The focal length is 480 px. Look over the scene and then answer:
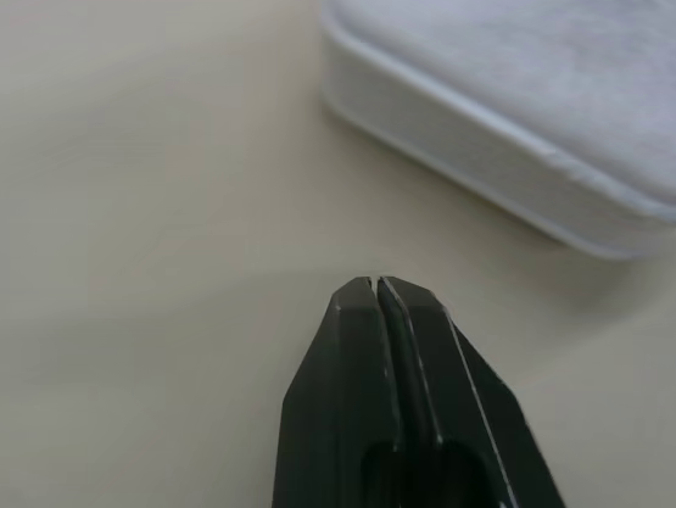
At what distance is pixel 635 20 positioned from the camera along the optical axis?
0.093 m

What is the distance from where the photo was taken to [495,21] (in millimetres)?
91

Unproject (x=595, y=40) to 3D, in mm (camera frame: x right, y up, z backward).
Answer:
(48, 40, -90)

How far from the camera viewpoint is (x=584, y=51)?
89mm

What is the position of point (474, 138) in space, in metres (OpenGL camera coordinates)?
(0.026, 0.022, -0.093)

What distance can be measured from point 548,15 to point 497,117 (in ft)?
0.081

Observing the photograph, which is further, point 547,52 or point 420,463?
point 547,52

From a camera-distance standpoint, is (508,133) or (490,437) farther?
(508,133)

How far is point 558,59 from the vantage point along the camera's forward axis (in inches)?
3.44

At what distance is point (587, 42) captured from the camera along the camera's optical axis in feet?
0.295

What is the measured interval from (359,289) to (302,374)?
0.073ft

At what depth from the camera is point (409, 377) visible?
0.208 ft

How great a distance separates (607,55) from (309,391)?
0.080 m

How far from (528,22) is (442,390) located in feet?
0.235

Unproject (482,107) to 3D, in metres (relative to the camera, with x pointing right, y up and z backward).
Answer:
(0.026, 0.026, -0.087)

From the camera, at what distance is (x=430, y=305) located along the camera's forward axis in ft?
0.247

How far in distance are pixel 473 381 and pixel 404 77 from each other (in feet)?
0.190

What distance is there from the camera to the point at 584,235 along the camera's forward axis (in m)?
0.100

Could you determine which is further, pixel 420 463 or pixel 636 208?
pixel 636 208

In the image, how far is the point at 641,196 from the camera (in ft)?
0.272
